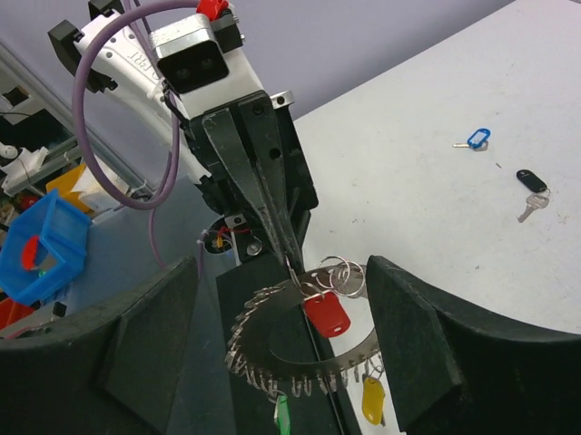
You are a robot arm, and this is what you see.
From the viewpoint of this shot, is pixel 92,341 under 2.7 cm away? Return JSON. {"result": false}
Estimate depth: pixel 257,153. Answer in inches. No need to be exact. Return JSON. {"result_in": 10}
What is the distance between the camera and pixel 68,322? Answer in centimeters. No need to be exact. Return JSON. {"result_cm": 8}
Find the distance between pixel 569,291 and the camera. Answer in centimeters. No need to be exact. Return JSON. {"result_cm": 41}
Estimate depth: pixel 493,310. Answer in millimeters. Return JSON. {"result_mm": 429}
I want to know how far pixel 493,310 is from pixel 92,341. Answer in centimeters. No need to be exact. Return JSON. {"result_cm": 47}
